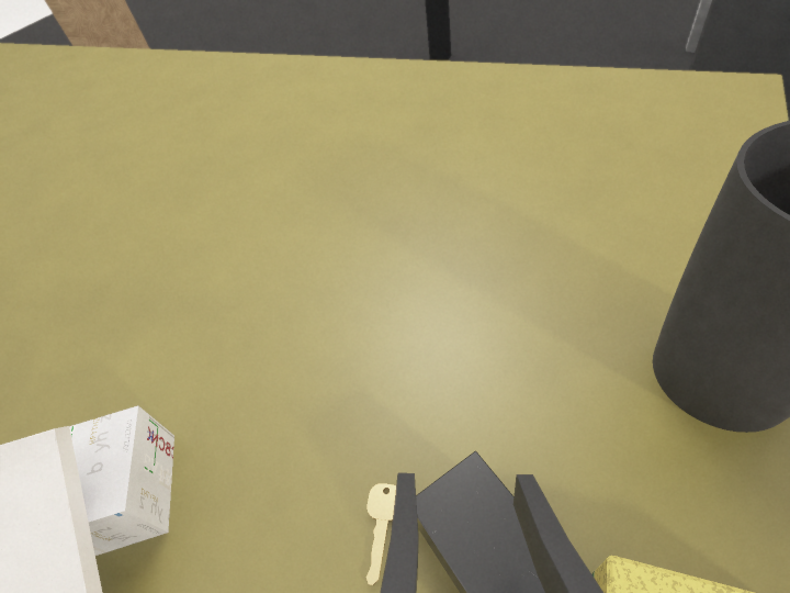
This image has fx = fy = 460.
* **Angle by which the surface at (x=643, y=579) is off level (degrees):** 0
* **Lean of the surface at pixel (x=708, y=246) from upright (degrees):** 1
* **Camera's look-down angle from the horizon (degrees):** 49
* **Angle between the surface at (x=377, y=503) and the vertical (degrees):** 90
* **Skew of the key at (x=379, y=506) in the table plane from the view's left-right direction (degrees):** 80
